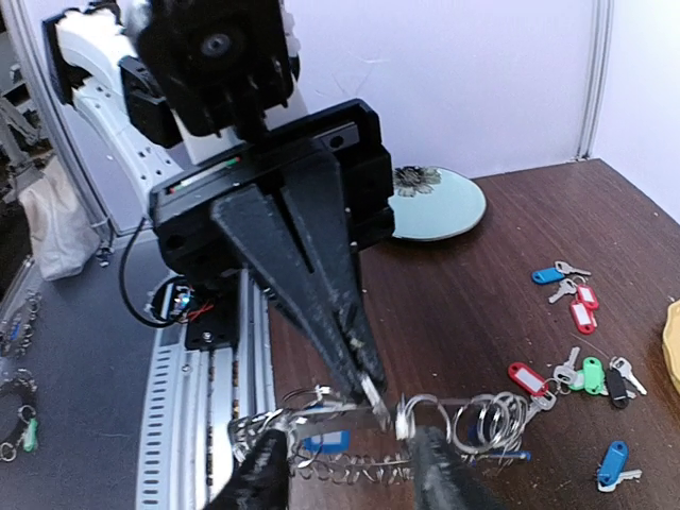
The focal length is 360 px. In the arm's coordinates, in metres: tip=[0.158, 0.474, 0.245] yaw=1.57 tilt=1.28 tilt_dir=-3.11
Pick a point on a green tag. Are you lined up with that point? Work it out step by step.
Green tag: pixel (593, 372)
Spot straight below the gripper: below the picture
Offset right in the picture ≈ 0.233 m
Offset up in the picture ≈ 0.113 m
Picture right, in the arm's axes = (cos(yaw), sin(yaw)) = (cos(1.57), sin(1.57)) = (0.001, 1.000)
Picture up, in the arm's axes = (-sin(yaw), cos(yaw)) = (-1.000, 0.001)
Move = offset right × picture right + offset up × picture up = 0.233 × (0.001, 1.000) + 0.113 × (-1.000, 0.001) = (-0.113, 0.233) m
Goal = tip + move = (0.158, 0.474) + (-0.113, 0.233) = (0.045, 0.707) m
Length of the move = √((-0.113)² + 0.233²) = 0.259 m
Lined up (within 0.02 m)? 0.259 ≥ 0.02, so no
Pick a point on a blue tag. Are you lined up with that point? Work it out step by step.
Blue tag: pixel (617, 454)
Spot straight below the gripper: below the picture
Offset right in the picture ≈ 0.228 m
Offset up in the picture ≈ 0.020 m
Picture right, in the arm's axes = (cos(yaw), sin(yaw)) = (cos(1.57), sin(1.57)) = (0.001, 1.000)
Picture up, in the arm's axes = (-sin(yaw), cos(yaw)) = (-1.000, 0.001)
Move = offset right × picture right + offset up × picture up = 0.228 × (0.001, 1.000) + 0.020 × (-1.000, 0.001) = (-0.020, 0.228) m
Goal = tip + move = (0.158, 0.474) + (-0.020, 0.228) = (0.138, 0.702) m
Length of the move = √((-0.020)² + 0.228²) = 0.229 m
Lined up (within 0.02 m)? 0.229 ≥ 0.02, so no
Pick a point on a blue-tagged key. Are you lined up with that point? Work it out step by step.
Blue-tagged key: pixel (544, 276)
Spot straight below the gripper: below the picture
Offset right in the picture ≈ 0.229 m
Offset up in the picture ≈ 0.259 m
Picture right, in the arm's axes = (cos(yaw), sin(yaw)) = (cos(1.57), sin(1.57)) = (0.001, 1.000)
Picture up, in the arm's axes = (-sin(yaw), cos(yaw)) = (-1.000, 0.001)
Move = offset right × picture right + offset up × picture up = 0.229 × (0.001, 1.000) + 0.259 × (-1.000, 0.001) = (-0.259, 0.229) m
Goal = tip + move = (0.158, 0.474) + (-0.259, 0.229) = (-0.101, 0.703) m
Length of the move = √((-0.259)² + 0.229²) = 0.346 m
Lined up (within 0.02 m)? 0.346 ≥ 0.02, so no
